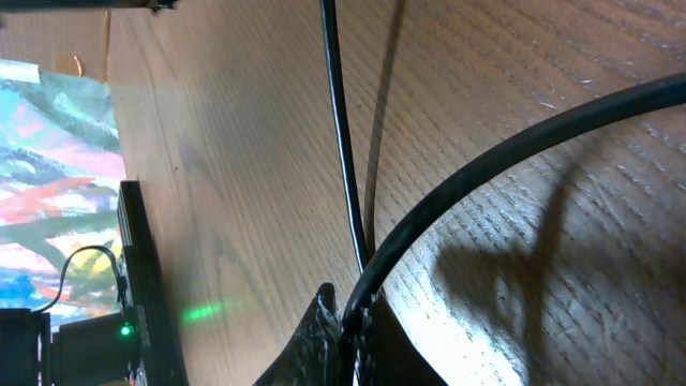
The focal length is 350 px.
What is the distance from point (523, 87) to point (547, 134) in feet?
0.05

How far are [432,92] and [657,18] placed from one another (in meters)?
0.05

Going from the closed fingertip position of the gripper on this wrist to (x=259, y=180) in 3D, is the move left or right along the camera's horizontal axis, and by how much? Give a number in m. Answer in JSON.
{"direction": "left", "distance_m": 0.043}

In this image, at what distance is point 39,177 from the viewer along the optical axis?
79.5 cm

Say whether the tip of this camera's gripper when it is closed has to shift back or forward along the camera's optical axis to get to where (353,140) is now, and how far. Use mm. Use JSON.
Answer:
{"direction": "forward", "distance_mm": 35}

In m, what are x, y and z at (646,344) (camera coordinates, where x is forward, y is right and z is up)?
(0.067, 0.060, -0.030)

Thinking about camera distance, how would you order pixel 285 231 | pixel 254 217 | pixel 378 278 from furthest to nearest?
pixel 254 217
pixel 285 231
pixel 378 278

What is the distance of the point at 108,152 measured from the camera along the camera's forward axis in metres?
0.82

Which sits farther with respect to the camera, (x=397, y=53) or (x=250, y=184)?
(x=250, y=184)

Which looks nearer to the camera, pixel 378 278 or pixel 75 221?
pixel 378 278

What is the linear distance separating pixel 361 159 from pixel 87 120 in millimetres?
848

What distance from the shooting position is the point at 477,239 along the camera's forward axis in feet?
0.31

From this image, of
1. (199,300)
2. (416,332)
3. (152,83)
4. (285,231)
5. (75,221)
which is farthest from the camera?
(75,221)

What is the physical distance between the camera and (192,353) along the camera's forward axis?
11.72 inches

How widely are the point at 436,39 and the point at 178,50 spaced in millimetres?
272

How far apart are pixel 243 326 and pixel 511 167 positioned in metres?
0.19

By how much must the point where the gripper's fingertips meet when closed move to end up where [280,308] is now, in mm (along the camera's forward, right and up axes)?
(82, -30, -25)

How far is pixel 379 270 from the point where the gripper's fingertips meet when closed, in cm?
1.9

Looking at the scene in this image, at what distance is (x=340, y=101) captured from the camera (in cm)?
12.9

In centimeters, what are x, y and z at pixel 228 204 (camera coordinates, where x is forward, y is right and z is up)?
(22.5, -7.2, -0.8)

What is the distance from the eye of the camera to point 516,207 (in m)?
0.09

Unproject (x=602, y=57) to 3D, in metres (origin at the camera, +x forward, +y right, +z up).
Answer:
(0.071, 0.054, 0.028)

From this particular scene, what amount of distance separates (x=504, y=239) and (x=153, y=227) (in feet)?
1.31

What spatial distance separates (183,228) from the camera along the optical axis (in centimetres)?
30.3

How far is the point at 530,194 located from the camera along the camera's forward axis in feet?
0.27

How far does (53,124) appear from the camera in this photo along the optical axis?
0.73 m

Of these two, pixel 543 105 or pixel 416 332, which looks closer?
pixel 543 105
